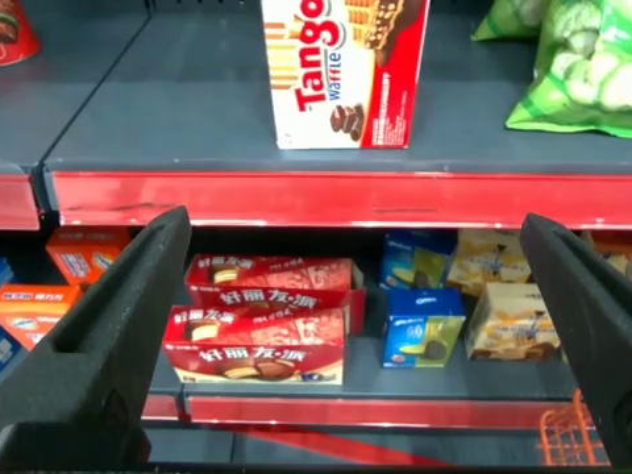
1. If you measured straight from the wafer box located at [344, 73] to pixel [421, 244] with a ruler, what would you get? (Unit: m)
0.383
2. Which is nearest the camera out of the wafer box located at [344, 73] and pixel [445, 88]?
wafer box located at [344, 73]
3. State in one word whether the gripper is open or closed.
Open
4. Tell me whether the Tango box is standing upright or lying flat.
Standing upright
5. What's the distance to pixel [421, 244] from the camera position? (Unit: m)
0.601
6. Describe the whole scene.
A gripper with two dark fingers faces store-style shelves with red front edges. The upper shelf holds a Tango waffle box and green bags, while the lower shelf holds red snack boxes with Chinese writing, blue Oreo boxes, and orange and cream-coloured boxes. Part of an orange wire basket shows at the lower right.
